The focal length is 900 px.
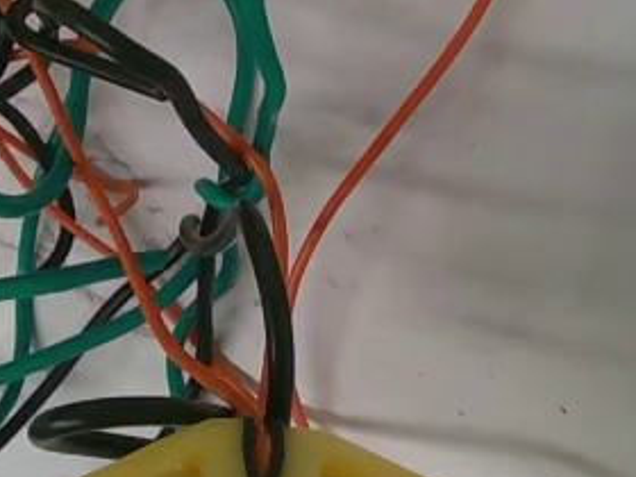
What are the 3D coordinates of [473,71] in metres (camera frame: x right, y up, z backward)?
(0.023, 0.025, -0.132)

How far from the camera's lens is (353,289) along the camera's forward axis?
0.466ft

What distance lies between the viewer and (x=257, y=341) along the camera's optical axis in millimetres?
150

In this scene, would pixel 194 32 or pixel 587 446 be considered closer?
pixel 587 446

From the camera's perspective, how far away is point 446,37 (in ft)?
0.437

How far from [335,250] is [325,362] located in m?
0.018

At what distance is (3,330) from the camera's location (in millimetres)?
178

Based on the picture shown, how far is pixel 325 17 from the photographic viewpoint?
14.2 centimetres

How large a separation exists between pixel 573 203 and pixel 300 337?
0.156ft

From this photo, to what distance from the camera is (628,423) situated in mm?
125

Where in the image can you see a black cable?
(275, 310)

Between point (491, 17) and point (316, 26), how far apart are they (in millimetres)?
29

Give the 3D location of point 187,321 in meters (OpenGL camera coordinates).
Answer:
(-0.022, -0.014, -0.150)

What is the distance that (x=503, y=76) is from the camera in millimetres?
130

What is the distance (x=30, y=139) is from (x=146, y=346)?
46 mm

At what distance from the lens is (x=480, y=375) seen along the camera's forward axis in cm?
13.4

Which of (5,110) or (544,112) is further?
(5,110)

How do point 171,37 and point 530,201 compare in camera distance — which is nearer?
point 530,201
